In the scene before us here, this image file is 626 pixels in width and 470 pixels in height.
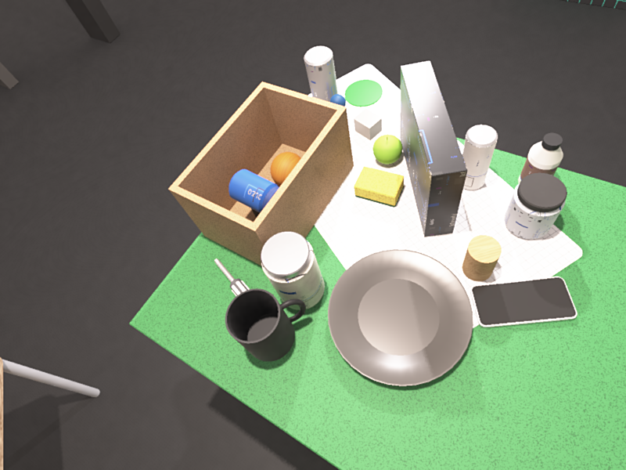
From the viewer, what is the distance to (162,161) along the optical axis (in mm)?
2009

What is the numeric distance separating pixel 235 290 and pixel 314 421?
27.3 cm

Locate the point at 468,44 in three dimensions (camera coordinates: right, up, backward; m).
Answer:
(0.772, 0.948, -2.066)

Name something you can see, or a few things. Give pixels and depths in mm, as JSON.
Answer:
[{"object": "can", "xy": [321, 73], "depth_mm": 951}, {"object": "jar", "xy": [293, 269], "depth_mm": 648}, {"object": "plate", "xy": [400, 317], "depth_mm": 728}, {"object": "mug", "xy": [259, 320], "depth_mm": 770}]

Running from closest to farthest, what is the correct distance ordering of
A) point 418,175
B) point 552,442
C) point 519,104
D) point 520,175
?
1. point 552,442
2. point 418,175
3. point 520,175
4. point 519,104

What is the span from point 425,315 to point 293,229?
0.284 metres

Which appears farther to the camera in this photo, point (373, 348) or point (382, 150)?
point (382, 150)

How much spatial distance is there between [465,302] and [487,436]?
20.4 cm

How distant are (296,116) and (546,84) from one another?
1.516 metres

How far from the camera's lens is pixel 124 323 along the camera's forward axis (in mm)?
1598

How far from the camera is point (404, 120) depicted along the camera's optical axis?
2.710ft

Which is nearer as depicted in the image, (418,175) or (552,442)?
(552,442)

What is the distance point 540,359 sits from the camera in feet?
2.169

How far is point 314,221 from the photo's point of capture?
858 millimetres

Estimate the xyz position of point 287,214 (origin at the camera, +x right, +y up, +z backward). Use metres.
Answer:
(-0.046, 0.037, -0.744)

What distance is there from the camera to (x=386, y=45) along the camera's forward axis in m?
2.169

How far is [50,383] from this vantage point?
1269 millimetres

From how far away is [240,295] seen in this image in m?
0.682
